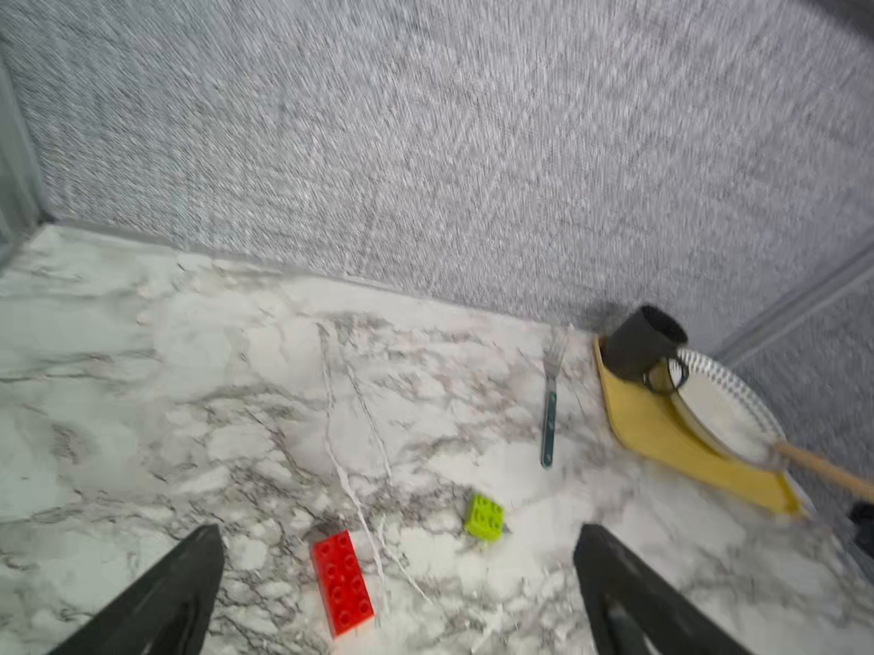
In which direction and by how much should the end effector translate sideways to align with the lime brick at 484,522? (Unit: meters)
Roughly 0.089 meters right.

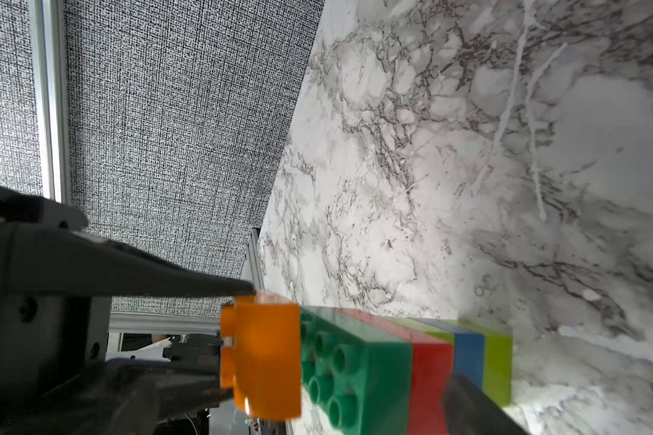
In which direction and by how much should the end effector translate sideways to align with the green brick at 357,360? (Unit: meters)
Roughly 0.020 meters right.

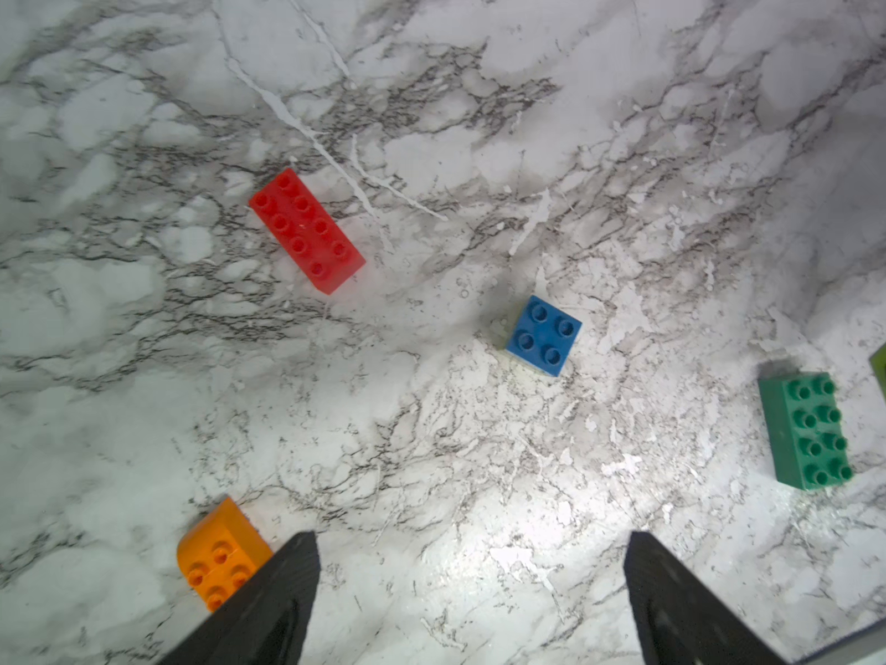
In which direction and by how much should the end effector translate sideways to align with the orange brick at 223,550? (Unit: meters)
Roughly 0.130 meters left.

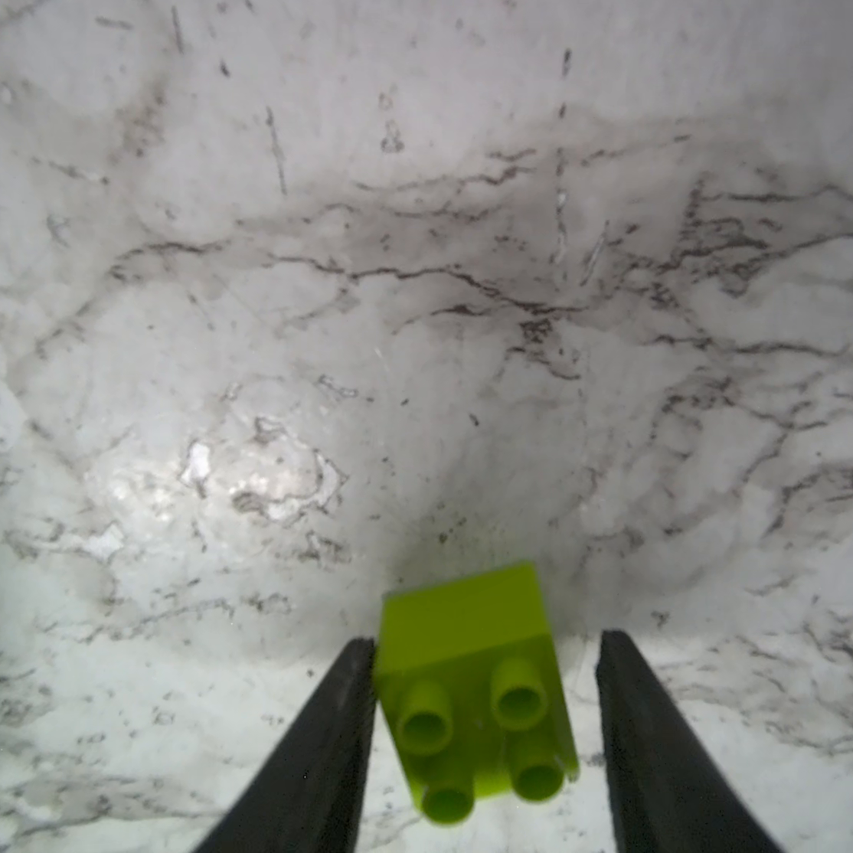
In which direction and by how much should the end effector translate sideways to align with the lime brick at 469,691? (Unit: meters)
Roughly 0.003 meters left.

